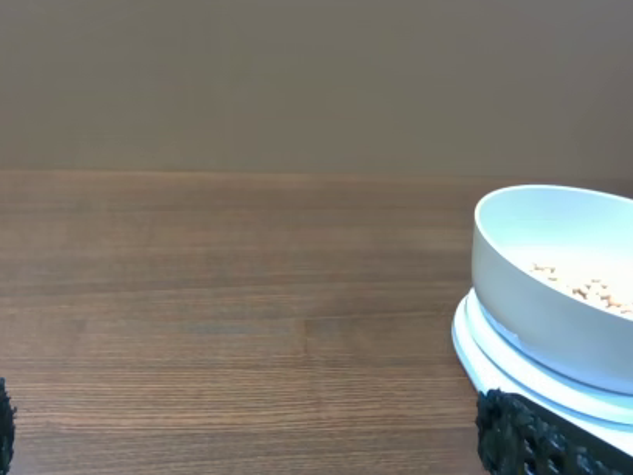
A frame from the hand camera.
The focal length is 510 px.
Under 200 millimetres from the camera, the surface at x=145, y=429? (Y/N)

N

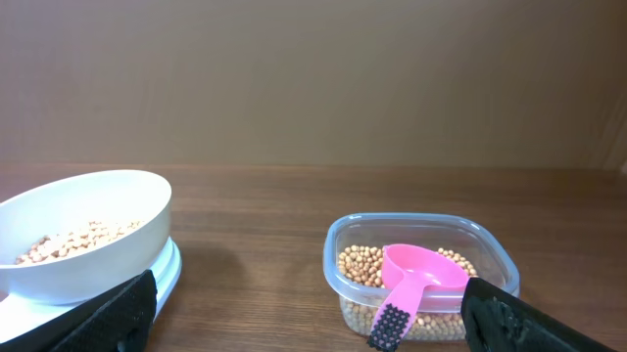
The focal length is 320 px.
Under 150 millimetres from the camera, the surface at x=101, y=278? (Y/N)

N

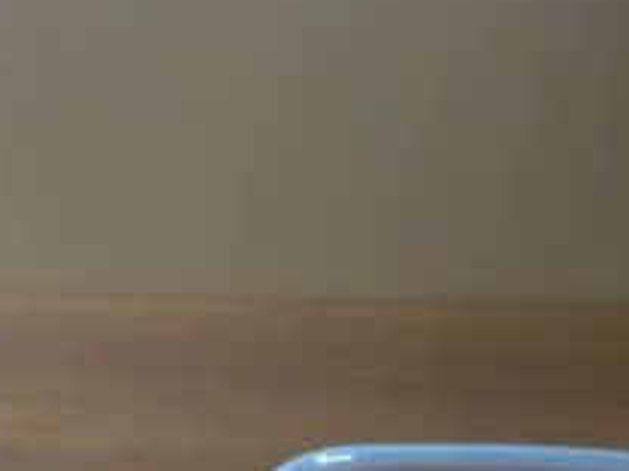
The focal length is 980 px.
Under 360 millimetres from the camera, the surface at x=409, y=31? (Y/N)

N

